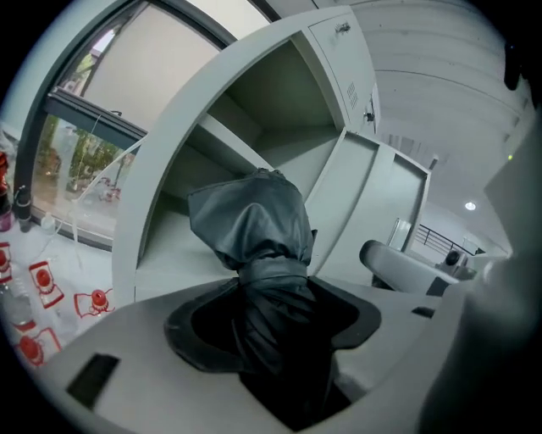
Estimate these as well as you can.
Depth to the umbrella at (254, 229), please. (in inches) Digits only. 3.8
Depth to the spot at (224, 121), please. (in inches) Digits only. 17.0
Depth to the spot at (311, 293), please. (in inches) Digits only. 3.7
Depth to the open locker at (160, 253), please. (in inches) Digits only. 5.9
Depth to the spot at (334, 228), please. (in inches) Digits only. 10.3
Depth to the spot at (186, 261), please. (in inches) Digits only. 7.0
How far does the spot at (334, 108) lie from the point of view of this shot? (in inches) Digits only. 9.0
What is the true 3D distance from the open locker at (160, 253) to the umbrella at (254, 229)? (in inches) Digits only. 6.6
